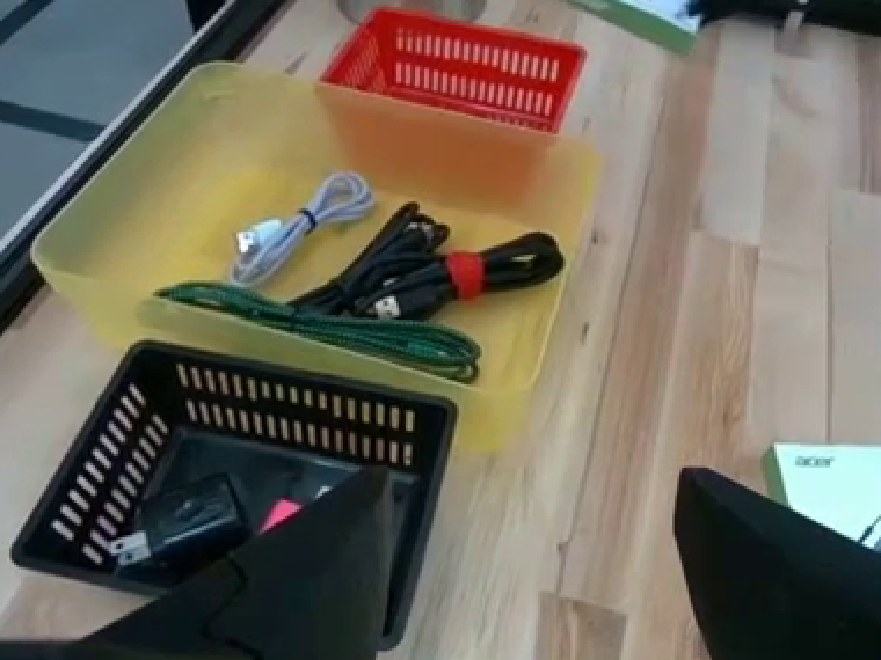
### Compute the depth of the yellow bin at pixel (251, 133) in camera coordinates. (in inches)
Around 19.0 in.

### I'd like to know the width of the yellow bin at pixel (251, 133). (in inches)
10.2 in wide.

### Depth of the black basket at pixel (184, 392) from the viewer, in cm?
35.8 cm or so.

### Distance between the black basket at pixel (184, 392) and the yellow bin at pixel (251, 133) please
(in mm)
The distance is about 206 mm.

